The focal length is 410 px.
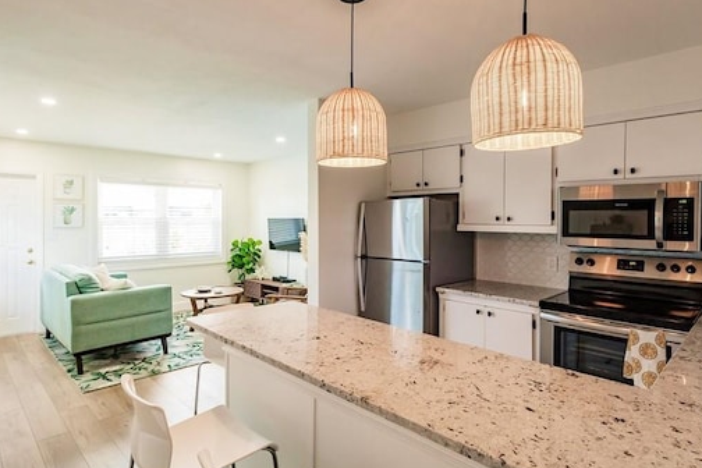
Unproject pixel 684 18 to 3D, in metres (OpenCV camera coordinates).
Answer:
(1.68, -1.09, 2.09)

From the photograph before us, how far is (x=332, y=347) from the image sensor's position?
160cm

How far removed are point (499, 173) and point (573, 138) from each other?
204 cm

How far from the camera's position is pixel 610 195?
2.73 m

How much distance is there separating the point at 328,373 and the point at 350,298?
2373mm

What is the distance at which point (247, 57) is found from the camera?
2523 mm

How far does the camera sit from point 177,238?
651cm

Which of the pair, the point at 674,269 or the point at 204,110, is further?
the point at 204,110

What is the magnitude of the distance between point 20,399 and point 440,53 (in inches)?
161

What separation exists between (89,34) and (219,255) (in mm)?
5068

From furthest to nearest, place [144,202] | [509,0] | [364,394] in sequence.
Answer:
[144,202]
[509,0]
[364,394]

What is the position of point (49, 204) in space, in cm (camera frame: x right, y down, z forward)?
(-389, -39, 520)

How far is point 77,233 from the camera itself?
5.43 m

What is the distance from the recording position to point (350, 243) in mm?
3687

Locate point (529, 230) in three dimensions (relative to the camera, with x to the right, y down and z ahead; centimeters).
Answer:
(134, -3, 312)

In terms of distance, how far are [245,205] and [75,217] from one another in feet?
8.56

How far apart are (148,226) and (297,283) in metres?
2.42

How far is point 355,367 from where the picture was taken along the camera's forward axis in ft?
4.58

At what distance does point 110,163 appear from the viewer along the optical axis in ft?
18.7

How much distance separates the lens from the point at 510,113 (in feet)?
3.71

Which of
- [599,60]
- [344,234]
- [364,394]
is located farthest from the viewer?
[344,234]
